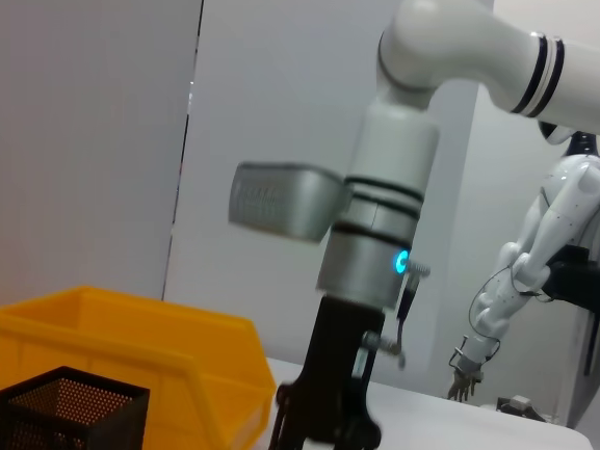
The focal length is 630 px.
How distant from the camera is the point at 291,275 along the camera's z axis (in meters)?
0.91

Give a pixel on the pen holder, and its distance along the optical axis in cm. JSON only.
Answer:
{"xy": [60, 419], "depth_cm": 37.1}

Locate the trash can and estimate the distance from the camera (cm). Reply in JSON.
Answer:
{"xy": [133, 345], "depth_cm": 48.4}

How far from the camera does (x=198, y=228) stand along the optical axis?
3.060ft

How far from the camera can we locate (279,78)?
893 mm

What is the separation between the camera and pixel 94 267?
2.475 feet

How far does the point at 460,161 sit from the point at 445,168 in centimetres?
2.1

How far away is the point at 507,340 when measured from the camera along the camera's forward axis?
2499 millimetres

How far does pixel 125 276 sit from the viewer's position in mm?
830

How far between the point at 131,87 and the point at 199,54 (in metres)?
0.18

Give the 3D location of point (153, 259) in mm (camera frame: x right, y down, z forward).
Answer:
(-207, 49, 897)

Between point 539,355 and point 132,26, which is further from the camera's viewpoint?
point 539,355

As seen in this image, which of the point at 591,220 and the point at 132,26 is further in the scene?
the point at 591,220

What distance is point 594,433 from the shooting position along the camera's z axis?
1.99 meters

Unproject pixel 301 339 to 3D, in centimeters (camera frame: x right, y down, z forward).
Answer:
(0.2, 16.6, 91.7)

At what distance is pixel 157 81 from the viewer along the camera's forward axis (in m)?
0.82

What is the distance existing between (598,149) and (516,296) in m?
0.60

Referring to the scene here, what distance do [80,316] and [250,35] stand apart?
1.539 feet

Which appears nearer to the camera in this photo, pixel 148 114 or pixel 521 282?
pixel 148 114
